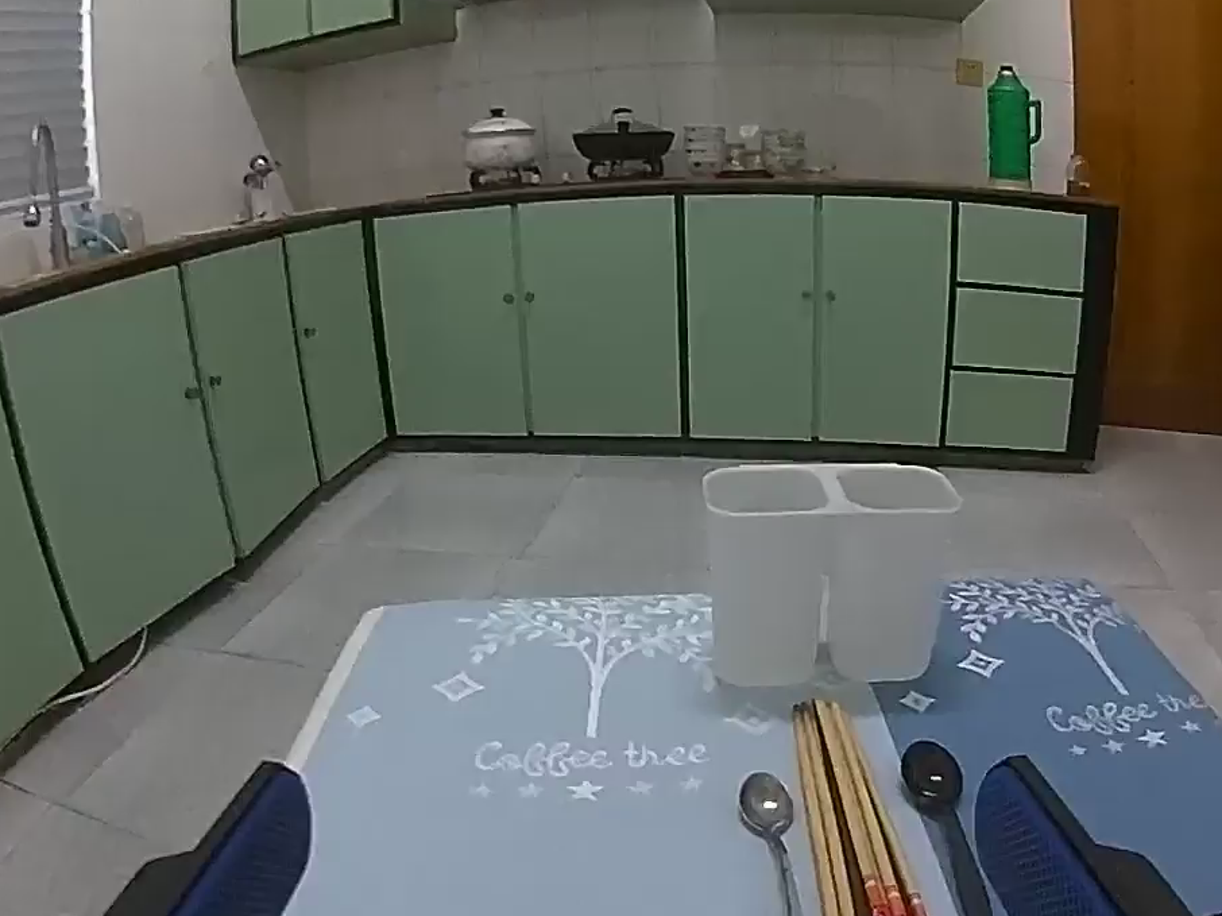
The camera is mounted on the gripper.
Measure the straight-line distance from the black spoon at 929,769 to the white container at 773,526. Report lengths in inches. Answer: About 6.3 inches.
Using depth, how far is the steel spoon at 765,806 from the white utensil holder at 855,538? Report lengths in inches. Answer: About 6.3 inches.
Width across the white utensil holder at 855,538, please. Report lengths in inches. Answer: About 5.7 inches.
